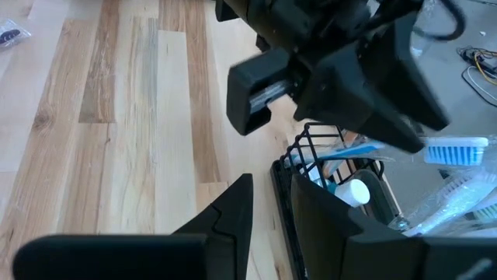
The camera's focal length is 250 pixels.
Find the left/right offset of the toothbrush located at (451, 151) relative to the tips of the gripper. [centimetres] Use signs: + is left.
-11.2

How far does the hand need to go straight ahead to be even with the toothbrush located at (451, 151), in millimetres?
43

